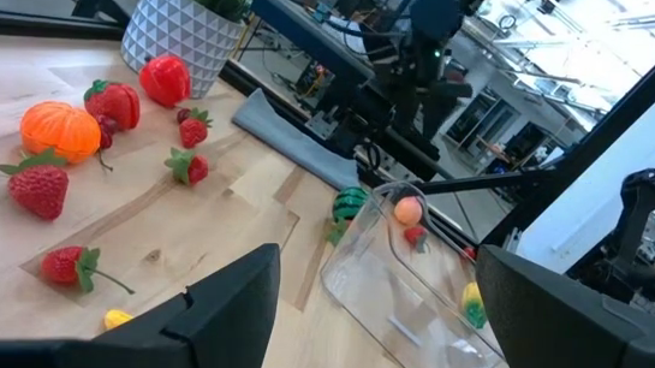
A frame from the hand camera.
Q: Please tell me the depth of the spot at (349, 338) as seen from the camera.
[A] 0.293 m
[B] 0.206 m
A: [A] 0.293 m
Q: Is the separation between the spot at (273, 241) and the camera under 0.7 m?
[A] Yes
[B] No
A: [A] Yes
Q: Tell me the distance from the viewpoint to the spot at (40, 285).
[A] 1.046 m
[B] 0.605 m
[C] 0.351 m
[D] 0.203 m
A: [D] 0.203 m
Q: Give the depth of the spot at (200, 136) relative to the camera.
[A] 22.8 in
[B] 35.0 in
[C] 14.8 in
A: [C] 14.8 in
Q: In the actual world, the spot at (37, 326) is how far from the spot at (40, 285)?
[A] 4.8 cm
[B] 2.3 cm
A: [B] 2.3 cm
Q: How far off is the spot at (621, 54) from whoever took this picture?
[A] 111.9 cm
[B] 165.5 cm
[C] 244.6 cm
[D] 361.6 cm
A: [D] 361.6 cm
